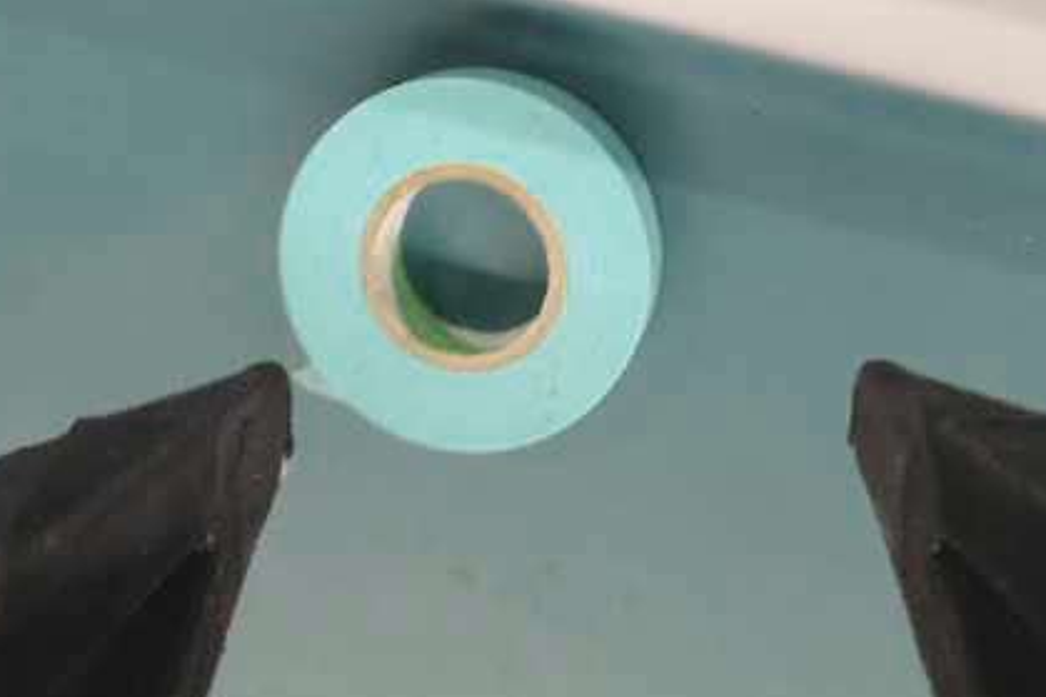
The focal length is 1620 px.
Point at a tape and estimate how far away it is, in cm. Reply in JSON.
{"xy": [453, 388], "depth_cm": 22.9}
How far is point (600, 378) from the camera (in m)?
0.224
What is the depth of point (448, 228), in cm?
23.7
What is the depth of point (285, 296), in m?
0.232
